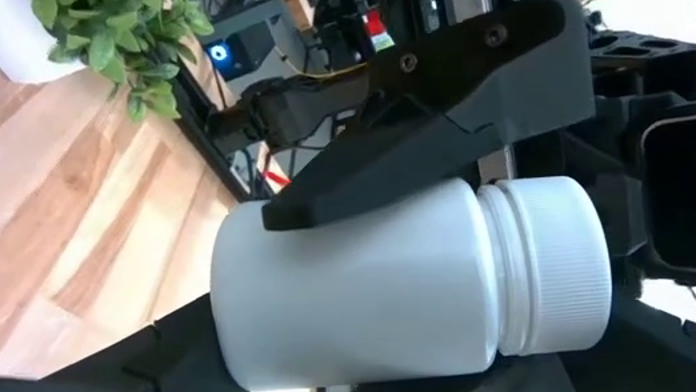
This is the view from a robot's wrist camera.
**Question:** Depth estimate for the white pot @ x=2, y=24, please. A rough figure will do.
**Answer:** It's 303 millimeters away.

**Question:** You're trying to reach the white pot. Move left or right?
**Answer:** Confirmed: left.

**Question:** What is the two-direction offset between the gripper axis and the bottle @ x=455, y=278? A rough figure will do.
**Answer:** The move is 3 millimeters right and 22 millimeters up.

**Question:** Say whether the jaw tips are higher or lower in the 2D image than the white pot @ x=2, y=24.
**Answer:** In the 2D image, the jaw tips appear lower than the white pot @ x=2, y=24.

